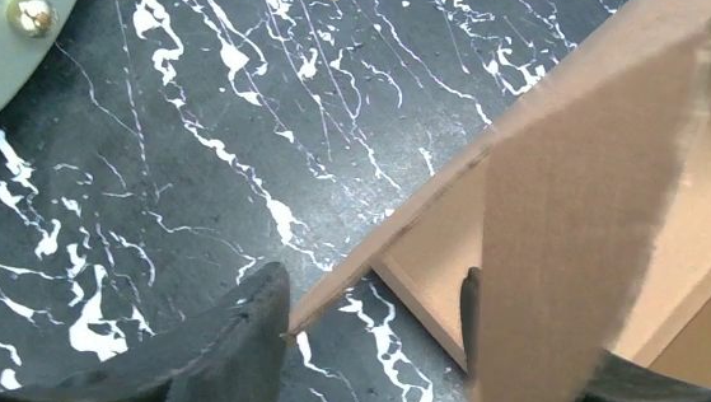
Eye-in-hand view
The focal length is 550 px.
Query: Tell me the distance from the viewpoint to the spot at pixel x=75, y=326. (in m) Reply in plain English.
Result: Measured from the camera, the spot at pixel x=75, y=326 is 0.321 metres away.
Query: Could you estimate how far the spot at pixel x=45, y=223 is from the camera? (in m) Reply in plain English.
Result: The depth of the spot at pixel x=45, y=223 is 0.331 metres.
Query: What's the distance from my viewpoint to the spot at pixel x=239, y=148? (in m) Reply in plain English.
Result: The spot at pixel x=239, y=148 has a depth from the camera of 0.348 metres.
Query: What's the distance from my viewpoint to the spot at pixel x=393, y=125? (in m) Reply in plain English.
Result: The distance between the lens and the spot at pixel x=393, y=125 is 0.359 metres.
Query: Estimate the camera's range to the spot at pixel x=539, y=40. (in m) Reply in plain English.
Result: In camera coordinates, the spot at pixel x=539, y=40 has a depth of 0.378 metres.
Query: Could you check if the spot at pixel x=94, y=297 is closer to the camera than 0.51 metres? (yes/no)
Result: yes
Query: I'd like to know the distance between the spot at pixel x=75, y=326 and the spot at pixel x=239, y=148. (in m) Reply in plain English.
Result: The real-world distance between the spot at pixel x=75, y=326 and the spot at pixel x=239, y=148 is approximately 0.140 metres.
